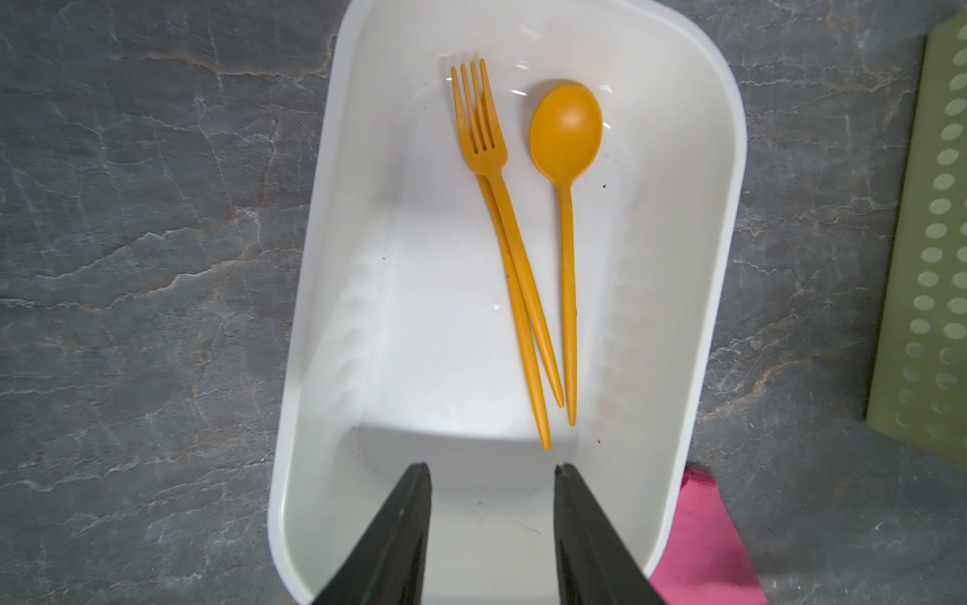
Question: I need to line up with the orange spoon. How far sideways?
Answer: 4.3 cm right.

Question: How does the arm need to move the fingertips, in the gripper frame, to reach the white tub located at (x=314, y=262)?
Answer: The move is 5.8 cm left, 4.5 cm up and 4.6 cm forward.

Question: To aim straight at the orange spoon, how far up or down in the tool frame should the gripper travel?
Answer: 7.9 cm up.

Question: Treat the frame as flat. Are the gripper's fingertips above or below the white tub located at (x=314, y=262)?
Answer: In the frame, the gripper's fingertips are below the white tub located at (x=314, y=262).

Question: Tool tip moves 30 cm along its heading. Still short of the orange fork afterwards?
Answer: No.

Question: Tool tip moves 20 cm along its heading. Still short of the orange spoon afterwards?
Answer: No.

